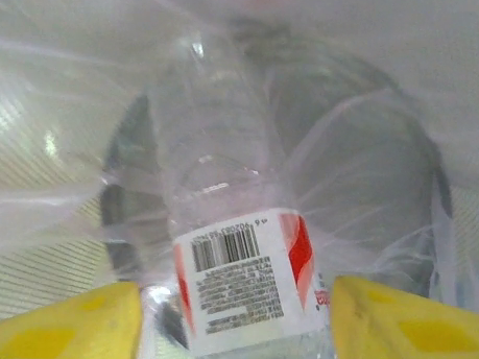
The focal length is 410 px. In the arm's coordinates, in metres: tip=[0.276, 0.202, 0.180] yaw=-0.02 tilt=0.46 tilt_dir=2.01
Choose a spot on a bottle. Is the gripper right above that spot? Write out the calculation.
Bottle: pixel (241, 274)
Where the gripper would land: (275, 221)
Gap right in the picture ≈ -0.014 m
Gap up in the picture ≈ -0.019 m
Picture right, in the arm's axes = (cos(yaw), sin(yaw)) = (cos(-0.02), sin(-0.02)) = (1.000, -0.020)
Picture up, in the arm's axes = (-sin(yaw), cos(yaw)) = (0.020, 1.000)
Move = gap right × picture right + gap up × picture up = -0.014 × (1.000, -0.020) + (-0.019) × (0.020, 1.000) = (-0.014, -0.019) m
Target = tip + move = (0.276, 0.202) + (-0.014, -0.019) = (0.262, 0.183) m
Distance to move = √((-0.014)² + (-0.019)²) = 0.024 m
Lined up (within 0.02 m)? 0.024 ≥ 0.02, so no
